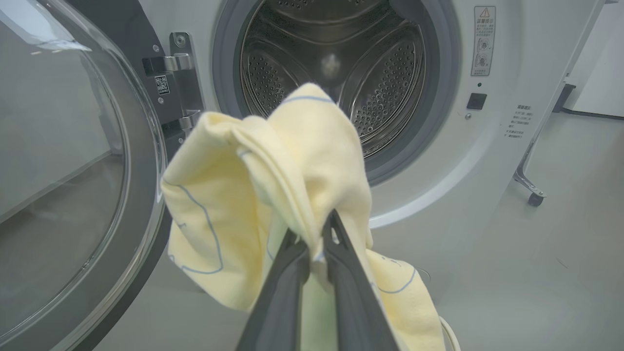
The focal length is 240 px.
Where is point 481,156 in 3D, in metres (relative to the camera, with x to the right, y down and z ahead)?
(0.255, -0.045, 0.351)

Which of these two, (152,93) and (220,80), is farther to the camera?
(220,80)

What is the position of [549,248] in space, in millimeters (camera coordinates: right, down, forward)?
(777, 204, 745)

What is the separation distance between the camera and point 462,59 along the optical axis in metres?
0.30

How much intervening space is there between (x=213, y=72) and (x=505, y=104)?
0.40 metres

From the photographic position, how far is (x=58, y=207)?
0.20 metres

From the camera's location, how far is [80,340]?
16.2 centimetres

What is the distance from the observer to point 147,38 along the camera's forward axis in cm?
25.3

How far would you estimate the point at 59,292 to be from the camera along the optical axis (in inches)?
8.20

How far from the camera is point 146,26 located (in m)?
0.25

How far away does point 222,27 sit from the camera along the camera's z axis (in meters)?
0.30

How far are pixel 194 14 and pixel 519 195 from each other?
4.324ft

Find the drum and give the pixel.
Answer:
(341, 73)

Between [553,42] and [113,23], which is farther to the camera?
[553,42]

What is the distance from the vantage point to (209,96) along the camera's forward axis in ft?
1.13

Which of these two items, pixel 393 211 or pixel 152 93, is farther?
pixel 393 211

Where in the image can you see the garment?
(273,181)

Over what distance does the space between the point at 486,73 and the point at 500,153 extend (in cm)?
11.9

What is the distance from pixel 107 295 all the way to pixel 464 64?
45.6 centimetres
